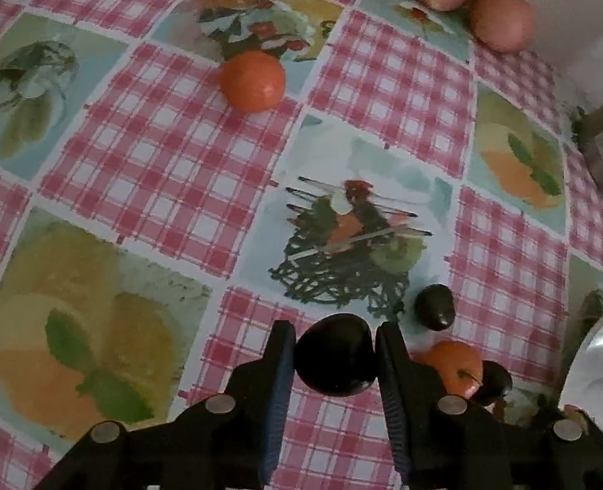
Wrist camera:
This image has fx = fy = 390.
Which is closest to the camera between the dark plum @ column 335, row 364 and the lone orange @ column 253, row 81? the dark plum
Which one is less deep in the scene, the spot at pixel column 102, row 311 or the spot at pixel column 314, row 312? the spot at pixel column 102, row 311
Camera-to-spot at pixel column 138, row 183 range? 19.3 centimeters
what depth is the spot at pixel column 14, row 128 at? 17.9 centimeters
